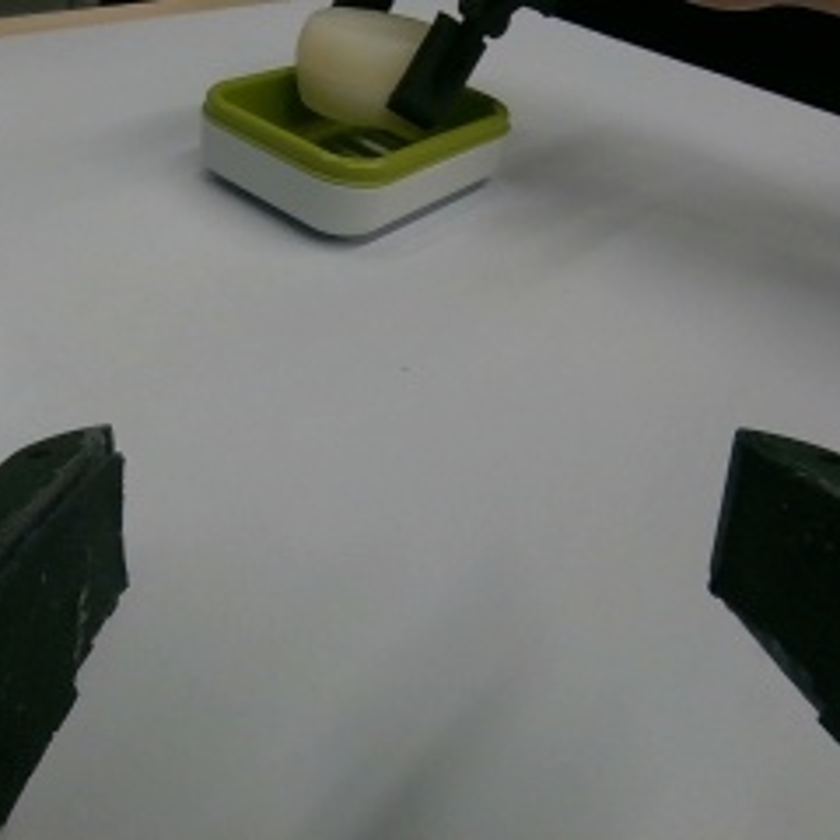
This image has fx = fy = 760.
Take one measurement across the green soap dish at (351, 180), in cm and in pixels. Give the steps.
Actual size ≈ 13.2 cm
Opposite edges: (204, 137), (488, 175)
Apparent size = √((488 − 204)² + (175 − 137)²) = 287 px
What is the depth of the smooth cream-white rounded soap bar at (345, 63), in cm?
32.0
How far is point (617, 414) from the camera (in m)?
0.265
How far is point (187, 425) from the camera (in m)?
0.227
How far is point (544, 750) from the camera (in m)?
0.172
